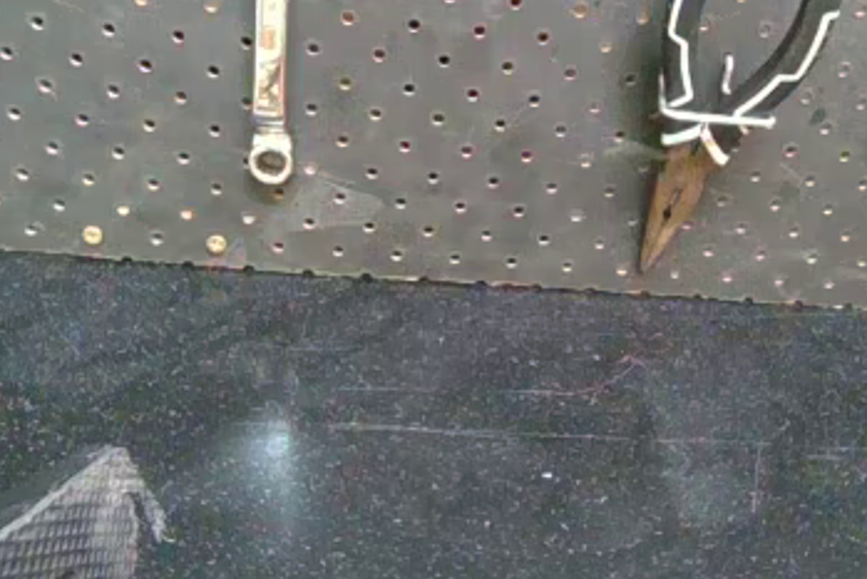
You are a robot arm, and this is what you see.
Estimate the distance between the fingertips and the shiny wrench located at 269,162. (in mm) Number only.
266

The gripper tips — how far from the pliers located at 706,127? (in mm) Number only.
240

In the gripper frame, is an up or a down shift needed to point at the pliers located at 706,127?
down

